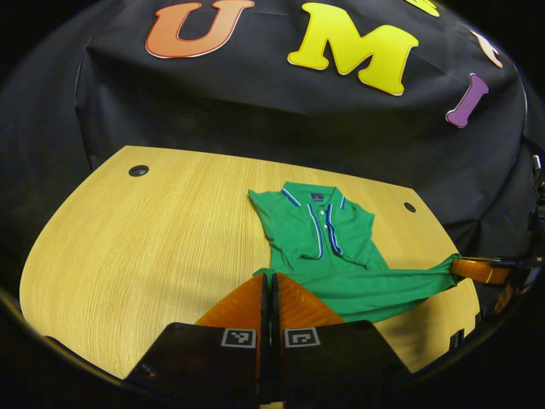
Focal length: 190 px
Is point (187, 132) nearer the camera than point (367, 92), or is it the reverse?
Point (367, 92).
Which has the lower depth value, point (219, 94) or point (250, 263)?
Point (250, 263).
Roughly how far is point (367, 92) from point (187, 132) in the actual scene? No need to be exact. Write numbers in words.
Fifty centimetres.
What's the camera's distance to point (133, 171)? No need to be exact. Write numbers in words.
Thirty-seven centimetres.
Need depth of point (332, 121) from the camera. No need to be exact. Write numbers in words.
Forty-one centimetres.
Compute the norm of the vector from point (250, 263) to point (219, 94). No need to be exact. Write numbers in words.
Forty-four centimetres.
